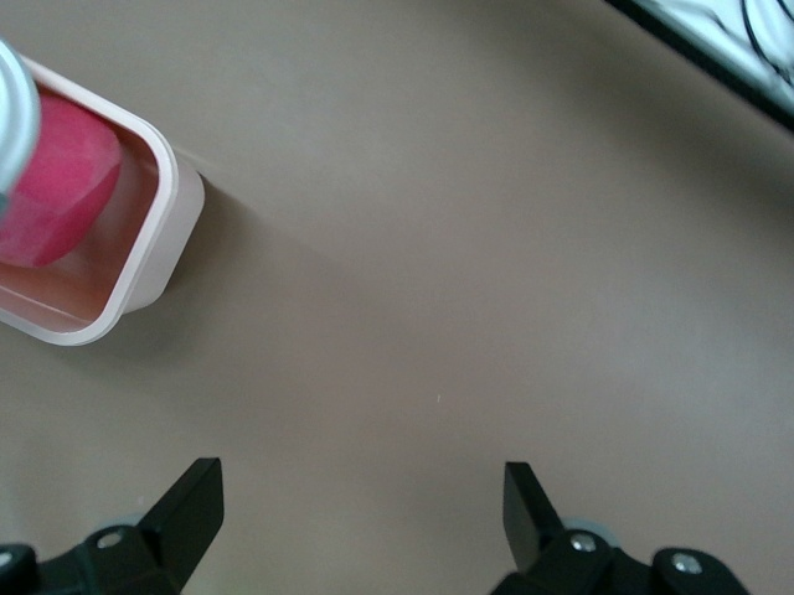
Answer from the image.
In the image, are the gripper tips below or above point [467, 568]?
Above
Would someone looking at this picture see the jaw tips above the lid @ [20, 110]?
No
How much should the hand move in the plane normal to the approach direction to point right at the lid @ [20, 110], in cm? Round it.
Left by 28 centimetres and up by 18 centimetres
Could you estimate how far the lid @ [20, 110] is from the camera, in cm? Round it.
37 centimetres
